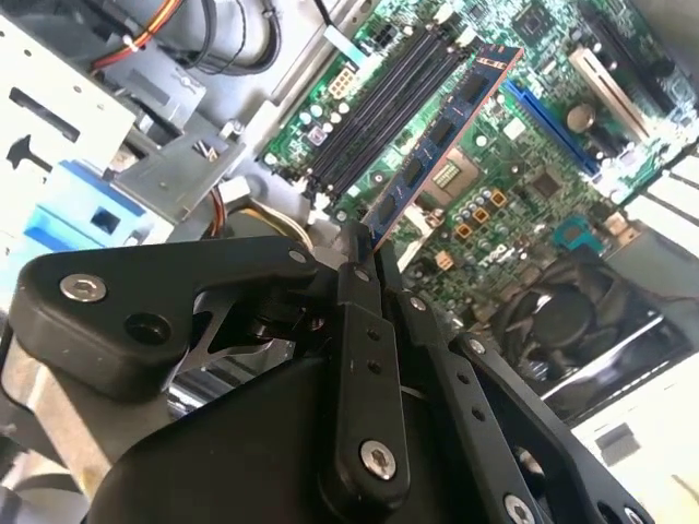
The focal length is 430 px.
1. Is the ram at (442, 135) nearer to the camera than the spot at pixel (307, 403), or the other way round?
The spot at pixel (307, 403).
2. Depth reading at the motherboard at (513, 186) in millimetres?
Approx. 343mm.
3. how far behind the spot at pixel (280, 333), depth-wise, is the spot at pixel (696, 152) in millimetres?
Approx. 217mm.
